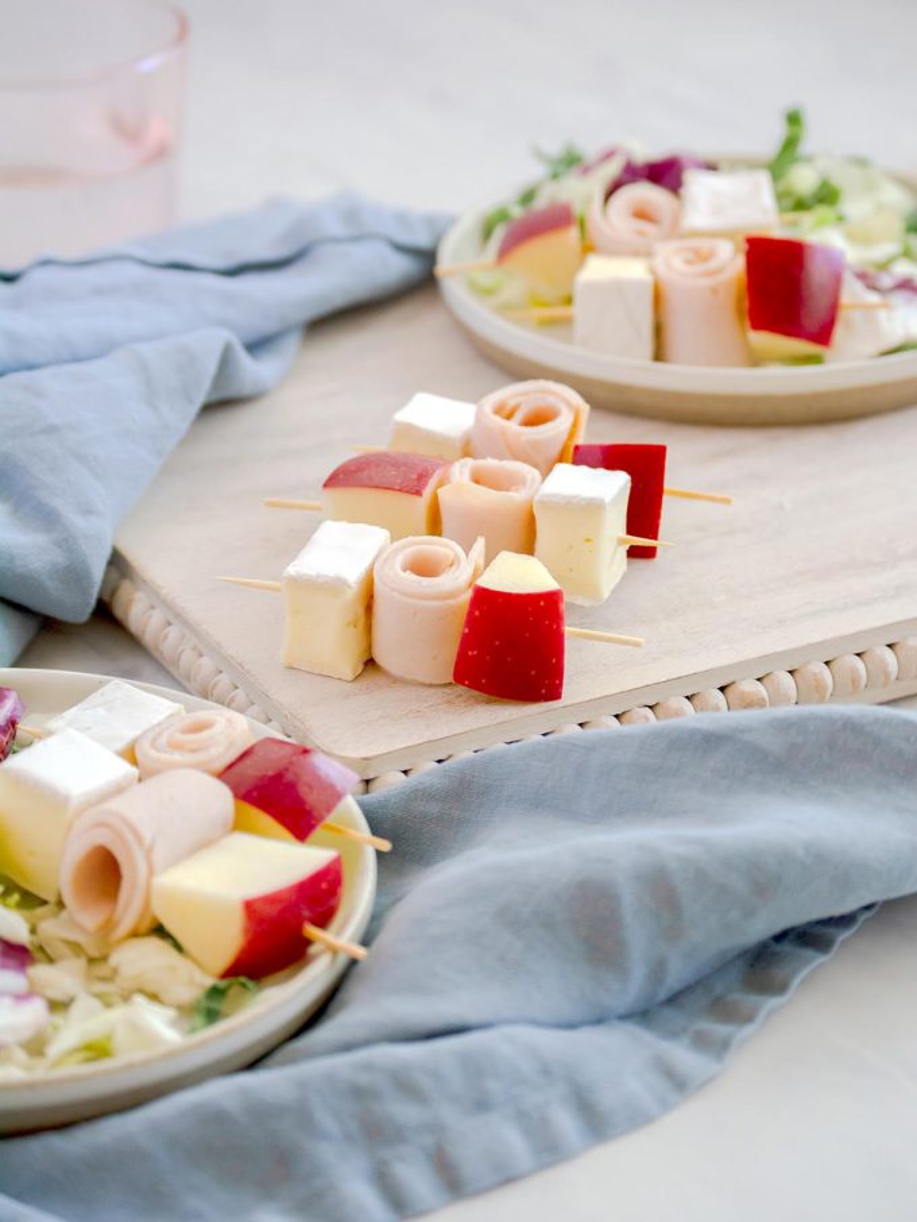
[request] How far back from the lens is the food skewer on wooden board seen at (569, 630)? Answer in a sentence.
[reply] The food skewer on wooden board seen at (569, 630) has a depth from the camera of 62.3 centimetres.
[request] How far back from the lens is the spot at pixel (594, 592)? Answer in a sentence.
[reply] The spot at pixel (594, 592) has a depth from the camera of 65.3 centimetres.
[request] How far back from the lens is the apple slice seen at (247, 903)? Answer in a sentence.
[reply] The apple slice seen at (247, 903) has a depth from the camera of 53.1 centimetres.
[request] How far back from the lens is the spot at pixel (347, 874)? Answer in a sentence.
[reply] The spot at pixel (347, 874) has a depth from the camera of 56.3 centimetres.
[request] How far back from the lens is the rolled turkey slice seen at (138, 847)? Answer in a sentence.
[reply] The rolled turkey slice seen at (138, 847) has a depth from the camera of 53.9 centimetres.
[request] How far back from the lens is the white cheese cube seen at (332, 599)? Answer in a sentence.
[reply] The white cheese cube seen at (332, 599) has a depth from the camera of 61.7 centimetres.
